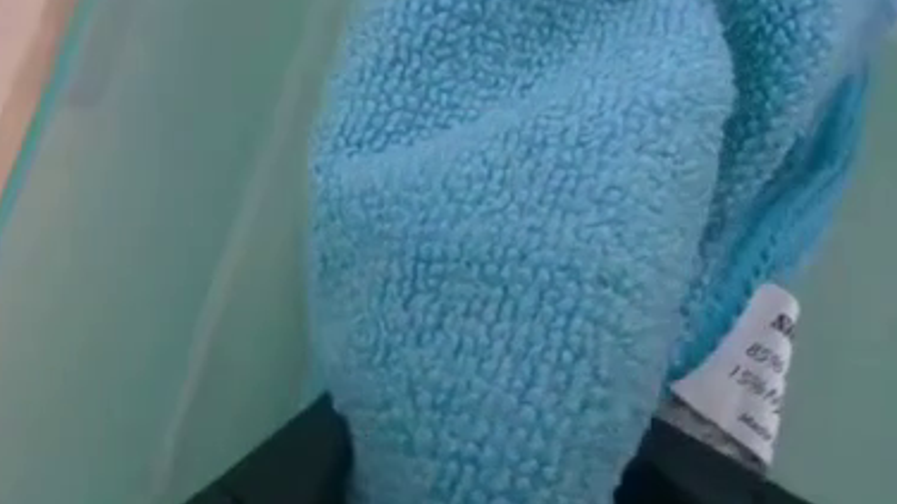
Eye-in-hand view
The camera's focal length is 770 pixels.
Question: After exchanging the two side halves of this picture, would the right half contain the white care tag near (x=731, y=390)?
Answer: no

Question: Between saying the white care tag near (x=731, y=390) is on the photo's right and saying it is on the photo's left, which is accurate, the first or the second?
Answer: the first

